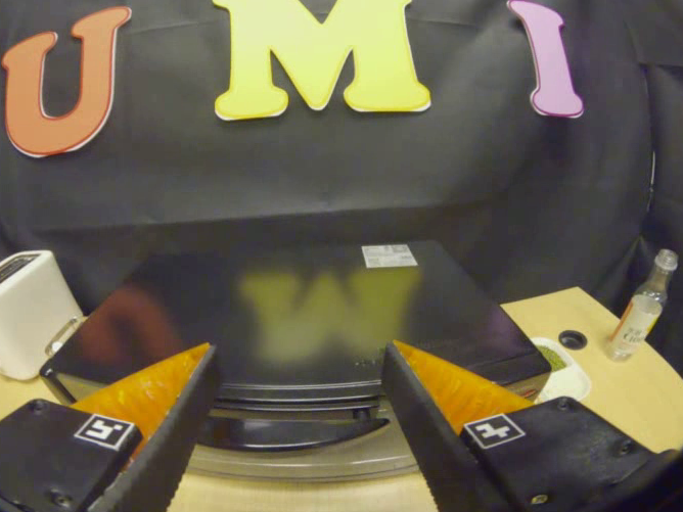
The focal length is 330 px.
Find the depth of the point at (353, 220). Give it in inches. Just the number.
21.1
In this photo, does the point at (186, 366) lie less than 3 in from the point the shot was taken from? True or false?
false
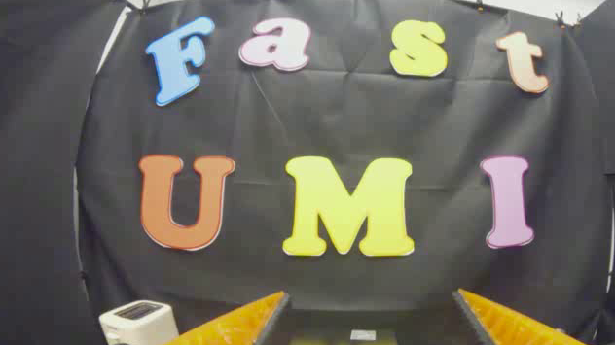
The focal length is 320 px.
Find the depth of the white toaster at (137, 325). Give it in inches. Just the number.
23.5
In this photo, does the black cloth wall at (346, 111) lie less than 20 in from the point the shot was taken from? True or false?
false
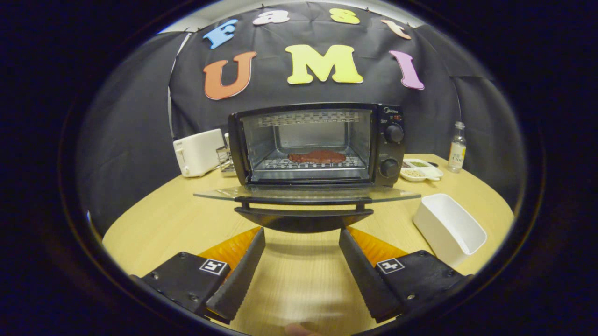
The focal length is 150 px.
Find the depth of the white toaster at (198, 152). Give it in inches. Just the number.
17.7
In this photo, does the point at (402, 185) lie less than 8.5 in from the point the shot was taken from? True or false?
false
